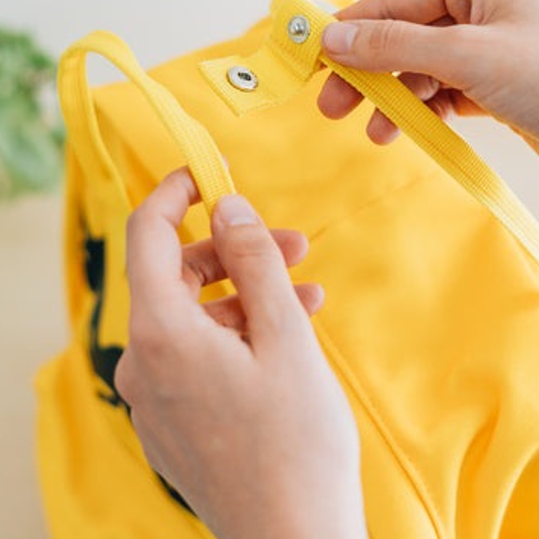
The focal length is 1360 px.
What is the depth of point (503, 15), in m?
0.618
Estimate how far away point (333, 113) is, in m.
0.658
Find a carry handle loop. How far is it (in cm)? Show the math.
Pixel: (158, 100)
Opposite edges: (59, 64), (228, 193)
Apparent size = √((228 - 59)² + (193 - 64)²) = 213 px
Actual size ≈ 9.8 cm
Distance = focal length · actual size / apparent size = 1360 · 9.8 / 213 = 62.6 cm
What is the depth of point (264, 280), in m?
0.543
